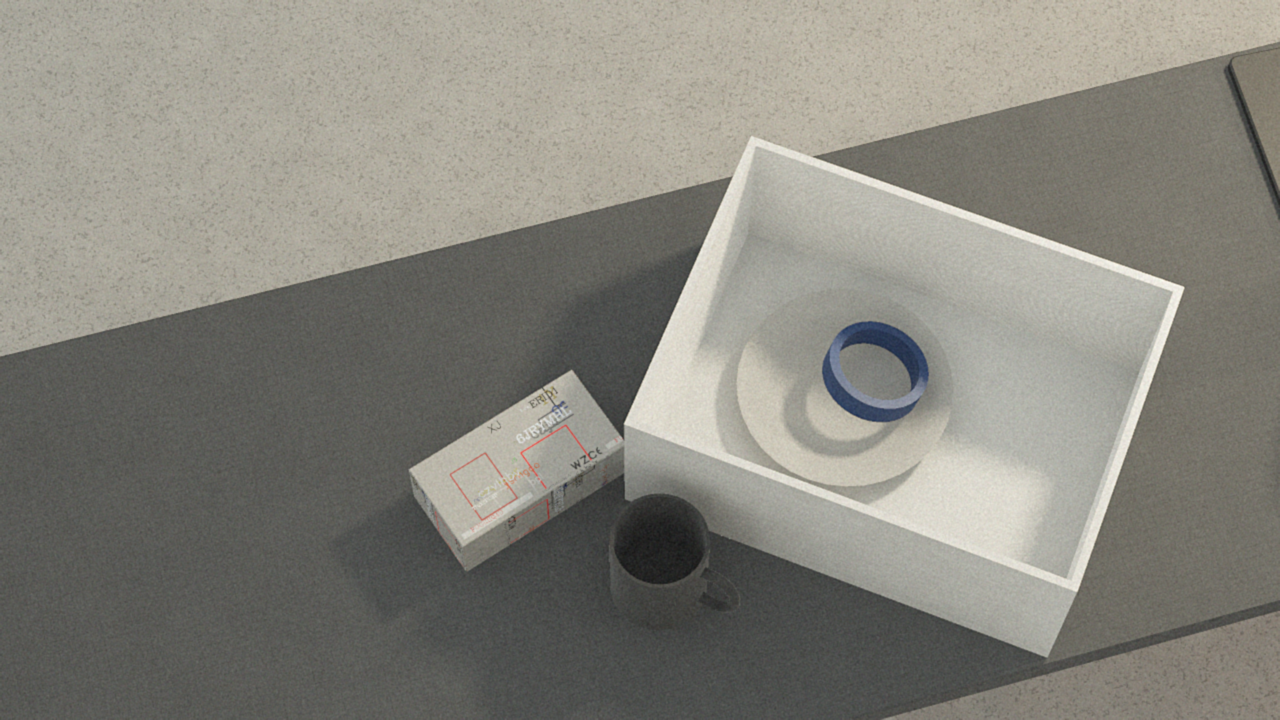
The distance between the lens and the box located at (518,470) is 2.30 m.
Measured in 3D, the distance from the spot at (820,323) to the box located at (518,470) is 0.33 m.
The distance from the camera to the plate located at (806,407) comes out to 2.39 m.
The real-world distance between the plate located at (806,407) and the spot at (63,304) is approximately 1.18 m.
